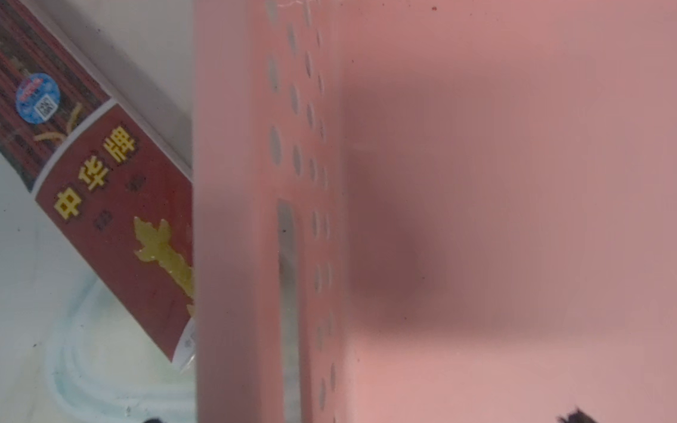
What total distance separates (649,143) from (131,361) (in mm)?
208

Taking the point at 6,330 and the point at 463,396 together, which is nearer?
the point at 463,396

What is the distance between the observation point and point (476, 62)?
5.68 inches

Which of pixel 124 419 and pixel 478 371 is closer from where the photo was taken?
pixel 478 371

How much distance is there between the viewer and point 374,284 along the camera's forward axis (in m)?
0.146

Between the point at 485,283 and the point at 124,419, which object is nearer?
the point at 485,283

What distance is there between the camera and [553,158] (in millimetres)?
139

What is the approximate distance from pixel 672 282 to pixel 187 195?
0.567 feet

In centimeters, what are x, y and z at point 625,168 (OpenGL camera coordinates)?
(10.3, 1.4, -13.5)

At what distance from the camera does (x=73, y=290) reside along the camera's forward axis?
0.554 ft

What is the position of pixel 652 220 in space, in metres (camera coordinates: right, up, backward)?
(0.111, -0.003, -0.134)

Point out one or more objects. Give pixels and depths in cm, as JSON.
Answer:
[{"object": "red-brown box", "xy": [53, 134], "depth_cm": 15.8}]

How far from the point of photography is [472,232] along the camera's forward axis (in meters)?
0.142

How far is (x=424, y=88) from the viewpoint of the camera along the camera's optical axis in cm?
14.7

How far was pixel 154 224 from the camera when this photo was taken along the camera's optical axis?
14.9 centimetres

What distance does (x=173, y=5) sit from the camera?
0.548ft

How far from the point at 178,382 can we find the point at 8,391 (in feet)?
0.234

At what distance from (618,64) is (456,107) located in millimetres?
60
